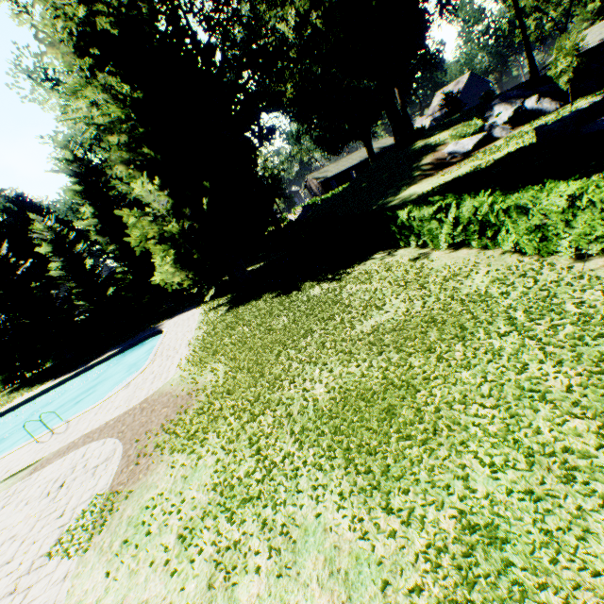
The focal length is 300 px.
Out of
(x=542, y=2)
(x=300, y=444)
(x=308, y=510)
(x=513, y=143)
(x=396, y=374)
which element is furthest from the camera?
(x=542, y=2)

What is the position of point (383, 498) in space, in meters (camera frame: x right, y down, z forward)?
(1.15, 2.78, 4.26)

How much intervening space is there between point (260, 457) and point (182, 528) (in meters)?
1.73

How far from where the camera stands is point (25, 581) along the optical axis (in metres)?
5.94

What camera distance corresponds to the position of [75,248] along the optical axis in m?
28.2

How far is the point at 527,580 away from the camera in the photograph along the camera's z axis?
9.80ft

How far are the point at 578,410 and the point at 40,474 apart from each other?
14.3 m

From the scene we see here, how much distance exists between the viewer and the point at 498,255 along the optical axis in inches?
365

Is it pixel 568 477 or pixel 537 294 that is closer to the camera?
pixel 568 477

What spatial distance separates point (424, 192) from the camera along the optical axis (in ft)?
68.4

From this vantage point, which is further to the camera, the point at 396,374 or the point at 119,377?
the point at 119,377

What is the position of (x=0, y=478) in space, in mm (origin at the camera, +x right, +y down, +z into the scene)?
(-11022, 6434, 11039)

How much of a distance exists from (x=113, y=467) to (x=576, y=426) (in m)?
10.1

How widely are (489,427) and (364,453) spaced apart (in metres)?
1.96

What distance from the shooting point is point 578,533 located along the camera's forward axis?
306 centimetres

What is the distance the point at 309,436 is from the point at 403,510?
2.33m

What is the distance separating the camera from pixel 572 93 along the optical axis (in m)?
27.3

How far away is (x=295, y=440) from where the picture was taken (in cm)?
605

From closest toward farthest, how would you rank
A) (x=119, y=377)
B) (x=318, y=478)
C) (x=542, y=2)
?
(x=318, y=478) < (x=119, y=377) < (x=542, y=2)

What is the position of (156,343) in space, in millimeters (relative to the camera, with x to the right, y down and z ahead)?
(-11105, 3127, 23000)

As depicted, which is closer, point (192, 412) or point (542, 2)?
point (192, 412)

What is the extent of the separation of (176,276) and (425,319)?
1659 cm

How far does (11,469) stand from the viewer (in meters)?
11.3
